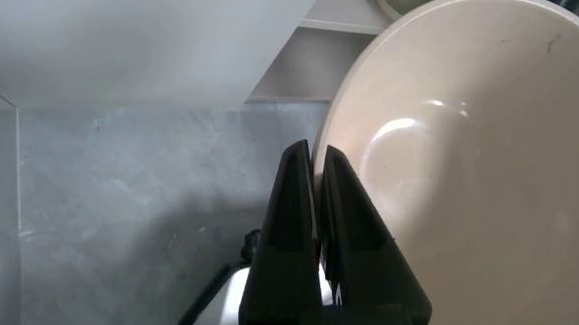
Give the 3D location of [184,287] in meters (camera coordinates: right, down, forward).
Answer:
(-0.228, 0.273, 0.694)

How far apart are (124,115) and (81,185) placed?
0.17m

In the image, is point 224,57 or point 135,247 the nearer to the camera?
point 224,57

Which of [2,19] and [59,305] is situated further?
[59,305]

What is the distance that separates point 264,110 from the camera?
817 millimetres

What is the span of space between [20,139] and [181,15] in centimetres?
49.4

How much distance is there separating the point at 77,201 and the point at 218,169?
288 mm

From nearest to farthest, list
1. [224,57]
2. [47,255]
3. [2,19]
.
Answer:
1. [2,19]
2. [224,57]
3. [47,255]

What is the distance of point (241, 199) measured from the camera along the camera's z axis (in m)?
0.76

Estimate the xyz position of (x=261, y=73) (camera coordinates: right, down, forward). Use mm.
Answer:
(-47, -146, 535)

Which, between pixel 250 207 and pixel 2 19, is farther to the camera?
pixel 250 207

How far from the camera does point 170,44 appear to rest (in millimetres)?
403

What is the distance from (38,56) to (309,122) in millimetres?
594

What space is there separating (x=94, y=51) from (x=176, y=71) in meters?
0.12

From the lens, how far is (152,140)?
0.70 metres

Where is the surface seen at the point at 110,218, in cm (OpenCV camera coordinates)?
(-36.8, 11.5, 65.6)

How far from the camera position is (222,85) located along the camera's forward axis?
1.851 feet

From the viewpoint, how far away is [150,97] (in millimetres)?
583

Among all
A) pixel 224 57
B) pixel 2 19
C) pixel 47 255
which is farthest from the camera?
pixel 47 255

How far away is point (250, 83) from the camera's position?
22.62 inches

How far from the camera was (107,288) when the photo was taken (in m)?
0.64

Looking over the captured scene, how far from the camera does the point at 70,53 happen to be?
39.2cm

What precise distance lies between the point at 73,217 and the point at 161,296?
23.9cm
